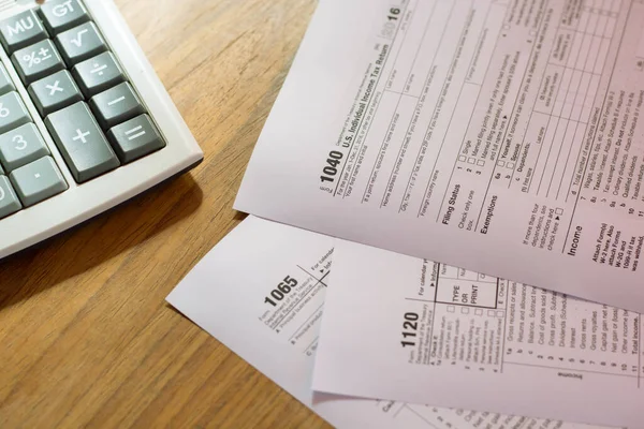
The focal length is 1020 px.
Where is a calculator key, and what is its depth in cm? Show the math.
Location: (82, 142)
Endpoints: (61, 111), (101, 174)
Apparent span = √((101 − 61)² + (174 − 111)²) = 75 px
Physical span ≈ 2.6 cm
Depth = focal length × physical span ÷ apparent span = 1020 × 2.6 ÷ 75 = 35.4 cm
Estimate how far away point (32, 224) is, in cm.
35.4
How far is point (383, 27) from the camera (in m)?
0.410
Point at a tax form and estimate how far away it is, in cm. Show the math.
Location: (474, 343)
Endpoints: (326, 311), (642, 375)
Apparent span = √((642 − 326)² + (375 − 311)²) = 322 px
Physical span ≈ 11.2 cm
Depth = focal length × physical span ÷ apparent span = 1020 × 11.2 ÷ 322 = 35.5 cm
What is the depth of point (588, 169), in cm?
37.7
